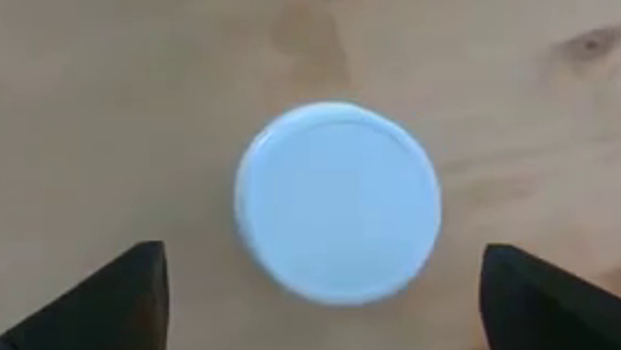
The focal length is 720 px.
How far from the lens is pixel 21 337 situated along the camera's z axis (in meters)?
0.073

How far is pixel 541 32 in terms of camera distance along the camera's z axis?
0.205 metres

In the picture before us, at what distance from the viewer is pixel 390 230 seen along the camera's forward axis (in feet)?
0.432

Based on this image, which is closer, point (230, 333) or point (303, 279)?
point (303, 279)

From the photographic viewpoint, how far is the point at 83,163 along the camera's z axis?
0.195 m

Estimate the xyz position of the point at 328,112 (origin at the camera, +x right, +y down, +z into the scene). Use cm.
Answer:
(0.3, -1.1, 13.1)

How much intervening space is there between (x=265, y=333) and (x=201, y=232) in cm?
3.3

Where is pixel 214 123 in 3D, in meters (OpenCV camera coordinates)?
(-0.027, -0.014, 0.197)

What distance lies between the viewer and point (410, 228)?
0.432 feet

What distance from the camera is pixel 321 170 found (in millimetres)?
130

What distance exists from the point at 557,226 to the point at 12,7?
163 millimetres

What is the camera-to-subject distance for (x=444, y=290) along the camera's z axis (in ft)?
0.671

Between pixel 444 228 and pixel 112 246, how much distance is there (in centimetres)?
9.2

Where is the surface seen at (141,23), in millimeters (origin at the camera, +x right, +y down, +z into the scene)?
(-47, -42, 195)

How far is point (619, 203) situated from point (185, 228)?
0.122 m

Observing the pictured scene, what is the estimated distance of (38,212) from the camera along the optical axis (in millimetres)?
194

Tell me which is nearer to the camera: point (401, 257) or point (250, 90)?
point (401, 257)

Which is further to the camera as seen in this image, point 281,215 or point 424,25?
point 424,25

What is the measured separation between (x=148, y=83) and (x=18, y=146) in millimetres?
39

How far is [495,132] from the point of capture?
205 mm

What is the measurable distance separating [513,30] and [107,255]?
0.129 meters
